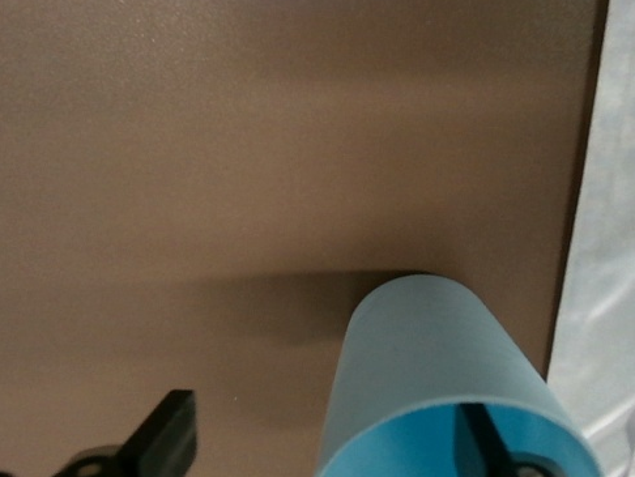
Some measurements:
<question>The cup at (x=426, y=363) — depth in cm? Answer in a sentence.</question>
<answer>I'd estimate 12.5 cm.</answer>
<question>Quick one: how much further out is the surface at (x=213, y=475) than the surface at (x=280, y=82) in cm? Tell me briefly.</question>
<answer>6.9 cm behind.</answer>
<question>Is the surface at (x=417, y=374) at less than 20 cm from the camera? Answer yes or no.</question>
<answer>Yes</answer>
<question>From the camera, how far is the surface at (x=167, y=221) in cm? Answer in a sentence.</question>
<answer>The surface at (x=167, y=221) sits about 18.8 cm away.</answer>
